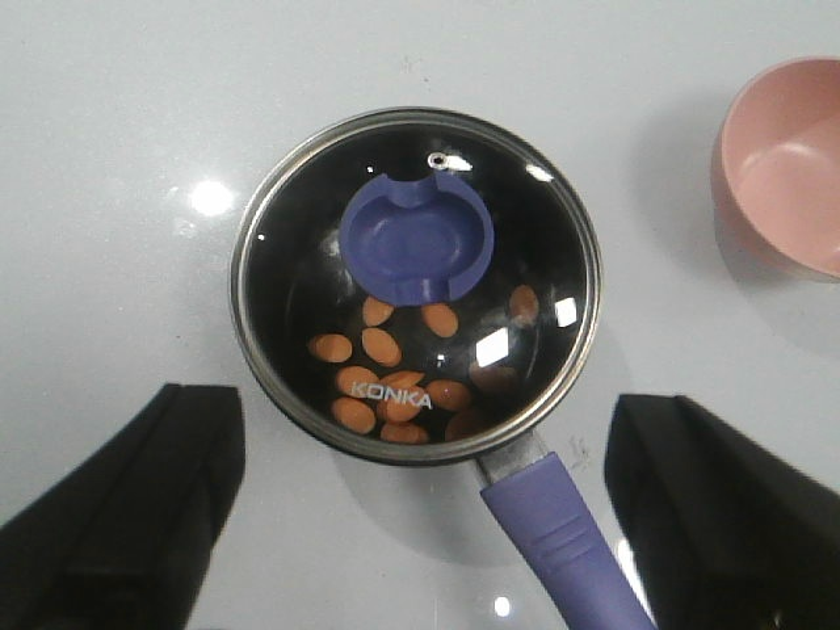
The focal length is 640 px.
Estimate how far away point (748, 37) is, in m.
0.445
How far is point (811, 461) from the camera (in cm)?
36.5
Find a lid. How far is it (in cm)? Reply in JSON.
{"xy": [415, 278], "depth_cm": 25.1}
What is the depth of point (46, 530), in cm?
7.2
